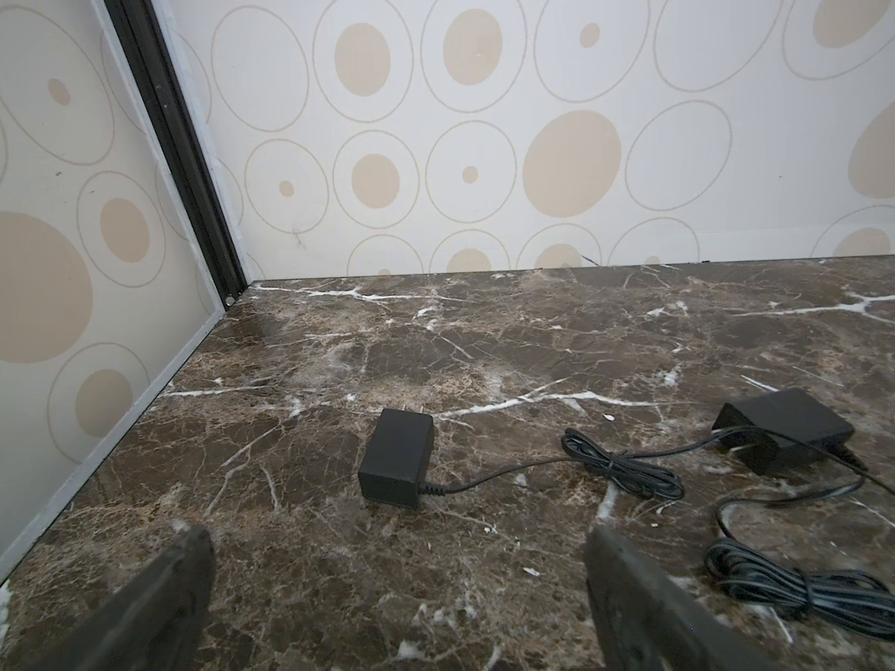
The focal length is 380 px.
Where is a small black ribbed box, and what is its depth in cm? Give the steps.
Location: (392, 471)
Edges: (366, 449), (428, 463)
Size in the image = sqrt((428 - 366)^2 + (463 - 449)^2) = 64 px
True size: about 3.8 cm
Distance = focal length * true size / size in the image = 380 * 3.8 / 64 = 22.6 cm
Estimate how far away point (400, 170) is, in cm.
44.2
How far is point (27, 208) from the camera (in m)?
0.289
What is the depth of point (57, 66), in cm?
31.4
